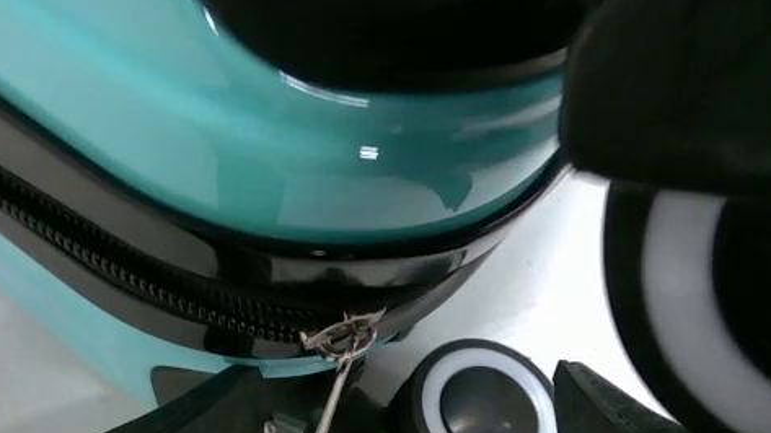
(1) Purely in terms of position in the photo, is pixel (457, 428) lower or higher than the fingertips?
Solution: Lower
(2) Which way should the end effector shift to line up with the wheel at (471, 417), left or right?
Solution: Right
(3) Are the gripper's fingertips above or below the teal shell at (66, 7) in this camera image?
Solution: Below
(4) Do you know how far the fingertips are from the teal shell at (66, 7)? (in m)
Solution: 0.097 m
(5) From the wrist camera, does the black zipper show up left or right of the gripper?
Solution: Left
